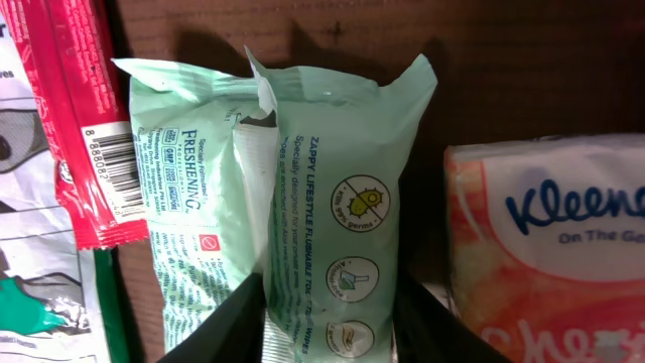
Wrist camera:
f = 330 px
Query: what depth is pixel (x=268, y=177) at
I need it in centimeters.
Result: 7.3 centimeters
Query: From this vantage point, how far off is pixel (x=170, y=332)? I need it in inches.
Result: 3.7 inches
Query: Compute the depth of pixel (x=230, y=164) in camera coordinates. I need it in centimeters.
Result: 7.7 centimeters
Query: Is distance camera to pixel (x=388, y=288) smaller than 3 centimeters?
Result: no
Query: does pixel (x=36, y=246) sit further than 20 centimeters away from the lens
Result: no
